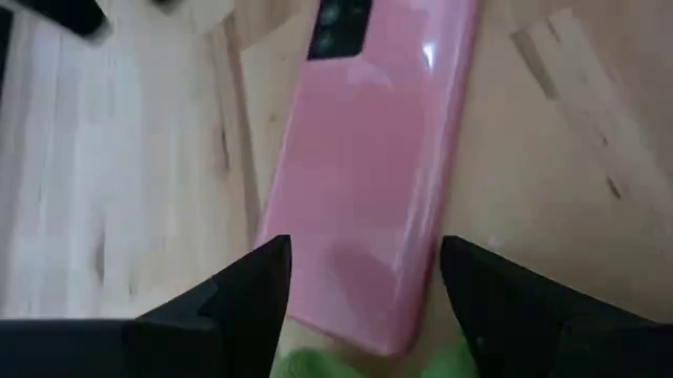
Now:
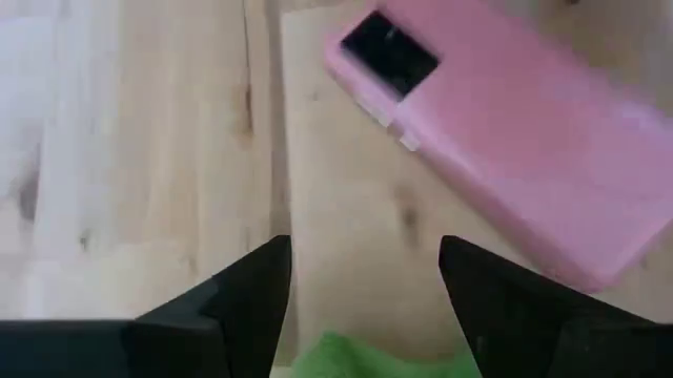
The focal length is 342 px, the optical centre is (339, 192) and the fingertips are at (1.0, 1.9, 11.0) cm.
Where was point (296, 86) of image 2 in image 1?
[257, 112]
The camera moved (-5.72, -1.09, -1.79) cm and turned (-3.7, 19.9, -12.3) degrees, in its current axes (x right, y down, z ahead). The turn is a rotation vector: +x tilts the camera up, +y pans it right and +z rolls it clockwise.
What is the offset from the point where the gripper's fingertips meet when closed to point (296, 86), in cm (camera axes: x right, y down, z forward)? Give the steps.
Match in image 1: (257, 112)
Lens distortion: small
Corrected for the turn = (257, 112) rotated by (3.7, -19.9, 12.3) degrees = (138, 41)
Disparity in x = 138 − 296 = -158 px
Pixels from centre = 138 − 339 = -201 px
Depth = (focal length × move right − pixels from centre × move ahead) ÷ disparity = (342 × (-5.72) − (-201) × (-1.79)) ÷ (-158) = (-1956.24 − 359.79) ÷ (-158) = -2316.03 ÷ (-158) = 14.7 cm
Right of the camera = (x − centre x) × depth ÷ focal length = (296 − 339) × 14.7 ÷ 342 = -1.8 cm
Down from the camera = (y − centre y) × depth ÷ focal length = (86 − 192) × 14.7 ÷ 342 = -4.6 cm
From the fingertips = (right, down, depth) − fingertips = (-1.8, -4.6, 14.7) − (1.0, 1.9, 11.0) = (-2.8, -6.5, 3.7) cm
Between the fingers? no
